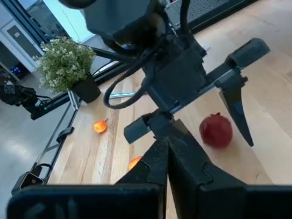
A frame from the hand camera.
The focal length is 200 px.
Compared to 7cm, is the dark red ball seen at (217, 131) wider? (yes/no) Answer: No
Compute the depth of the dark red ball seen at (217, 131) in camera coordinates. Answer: 0.275m
